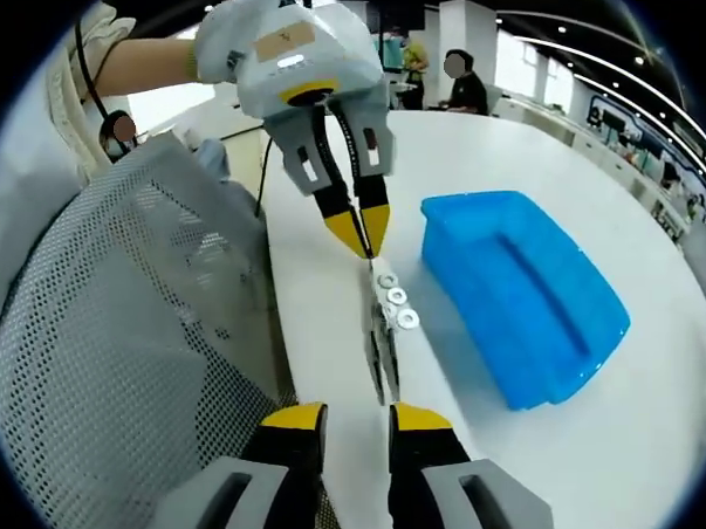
3D dist the surface at (364, 251) to the surface at (329, 460): 15.0cm
dist the surface at (437, 143) to the surface at (409, 280): 38.1cm
the surface at (356, 389) to the surface at (358, 297) straight line: 7.0cm
distance from camera to the surface at (364, 251): 19.3cm
the surface at (329, 460) or the surface at (358, 297) nearer camera: The surface at (329, 460)
farther item, the surface at (409, 280) vs the surface at (356, 389): The surface at (409, 280)
camera-to-surface at (313, 129) distance: 15.0cm
